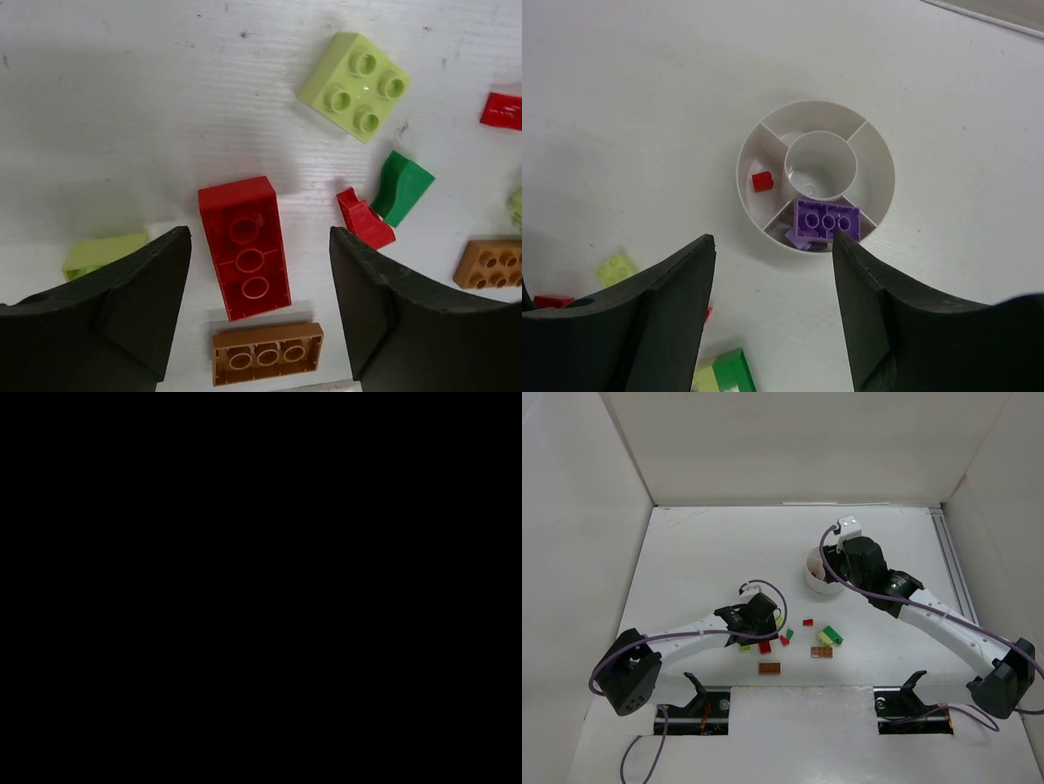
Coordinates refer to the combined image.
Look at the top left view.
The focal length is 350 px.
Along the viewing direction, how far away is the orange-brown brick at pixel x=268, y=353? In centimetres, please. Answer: Approx. 20.4 cm
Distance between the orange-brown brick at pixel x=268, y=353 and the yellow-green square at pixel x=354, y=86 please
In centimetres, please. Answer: Approx. 15.7 cm
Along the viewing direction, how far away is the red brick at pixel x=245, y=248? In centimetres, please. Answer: Approx. 15.1 cm
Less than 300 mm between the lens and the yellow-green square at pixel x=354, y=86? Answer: Yes
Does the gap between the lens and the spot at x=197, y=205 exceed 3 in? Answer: Yes
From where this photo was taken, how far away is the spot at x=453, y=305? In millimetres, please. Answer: Approx. 64 mm
